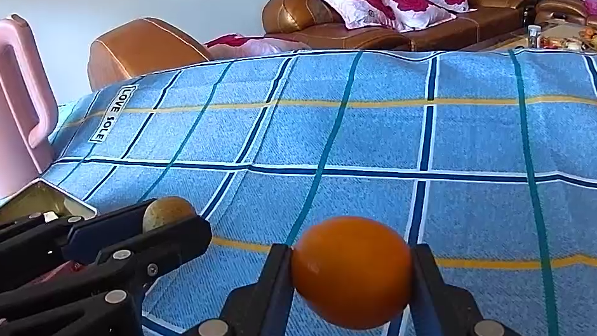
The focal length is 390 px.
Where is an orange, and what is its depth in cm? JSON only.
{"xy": [350, 262], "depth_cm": 10.2}
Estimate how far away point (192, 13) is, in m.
2.228
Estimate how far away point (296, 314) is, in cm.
19.5
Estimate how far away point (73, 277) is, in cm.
9.8
